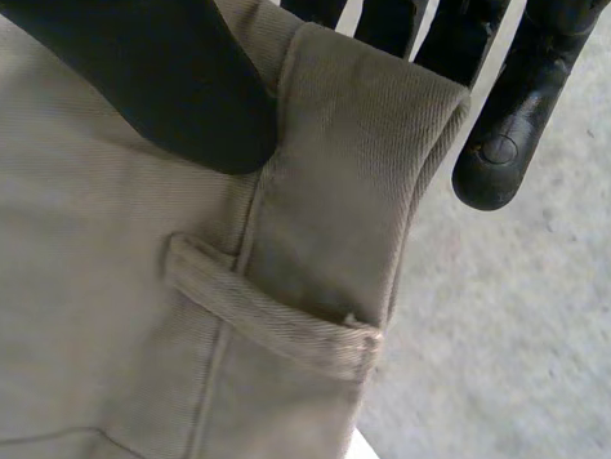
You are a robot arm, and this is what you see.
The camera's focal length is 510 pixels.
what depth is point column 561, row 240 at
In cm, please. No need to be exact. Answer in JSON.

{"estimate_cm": 65}

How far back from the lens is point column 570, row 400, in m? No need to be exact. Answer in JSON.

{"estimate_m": 0.65}

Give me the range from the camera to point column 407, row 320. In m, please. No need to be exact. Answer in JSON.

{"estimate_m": 0.73}

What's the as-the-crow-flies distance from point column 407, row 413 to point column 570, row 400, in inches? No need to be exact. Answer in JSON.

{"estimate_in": 8}

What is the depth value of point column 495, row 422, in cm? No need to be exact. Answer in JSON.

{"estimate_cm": 68}

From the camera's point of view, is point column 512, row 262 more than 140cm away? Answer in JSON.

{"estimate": false}

